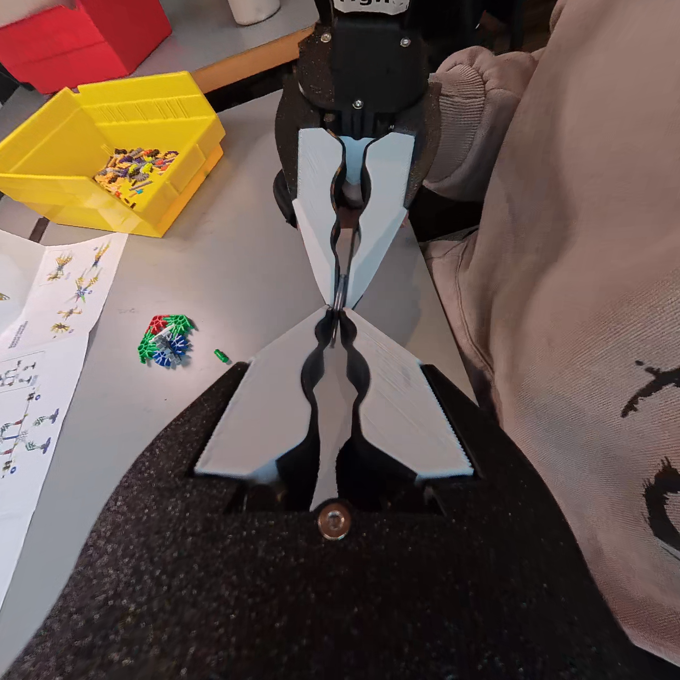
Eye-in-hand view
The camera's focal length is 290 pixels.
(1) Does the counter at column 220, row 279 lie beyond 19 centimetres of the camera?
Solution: yes
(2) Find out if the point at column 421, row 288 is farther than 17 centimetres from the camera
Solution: yes
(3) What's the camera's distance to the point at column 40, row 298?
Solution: 40.3 centimetres
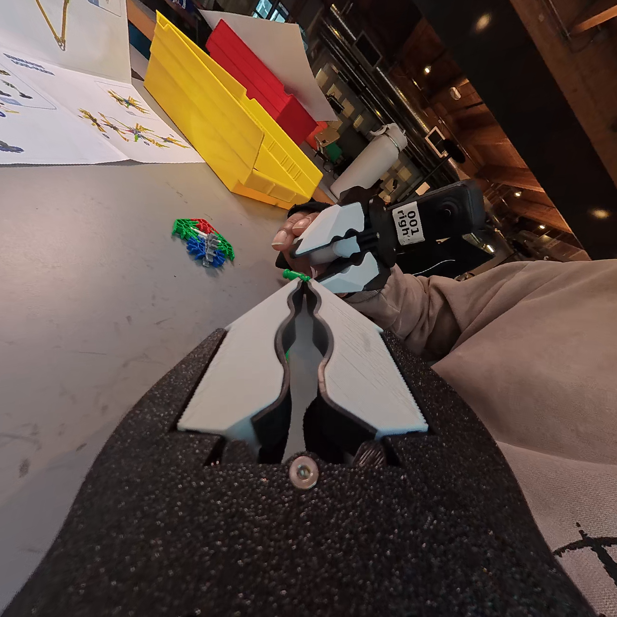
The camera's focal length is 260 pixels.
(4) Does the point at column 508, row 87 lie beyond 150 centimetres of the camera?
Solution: yes
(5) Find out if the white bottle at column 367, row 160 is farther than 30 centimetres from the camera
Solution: yes
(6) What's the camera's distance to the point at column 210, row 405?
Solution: 6.9 centimetres
